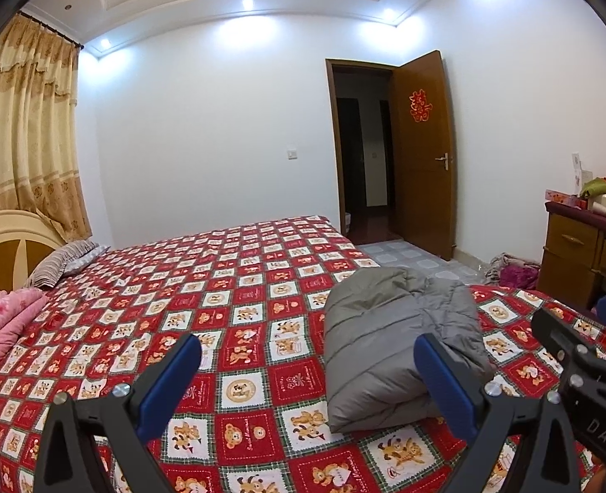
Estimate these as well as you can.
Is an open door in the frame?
yes
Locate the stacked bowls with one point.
I can't see the stacked bowls here.
